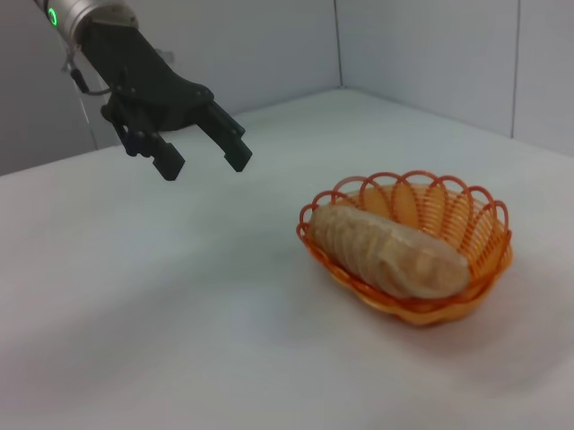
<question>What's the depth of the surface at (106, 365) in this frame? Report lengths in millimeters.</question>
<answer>371</answer>
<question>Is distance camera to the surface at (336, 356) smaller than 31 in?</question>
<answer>yes</answer>
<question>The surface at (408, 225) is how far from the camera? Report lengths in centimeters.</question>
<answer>45.8</answer>
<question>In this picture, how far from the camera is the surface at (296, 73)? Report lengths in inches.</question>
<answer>35.5</answer>
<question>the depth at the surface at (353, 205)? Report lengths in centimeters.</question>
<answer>46.7</answer>
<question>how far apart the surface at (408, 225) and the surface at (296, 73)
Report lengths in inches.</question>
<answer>20.3</answer>
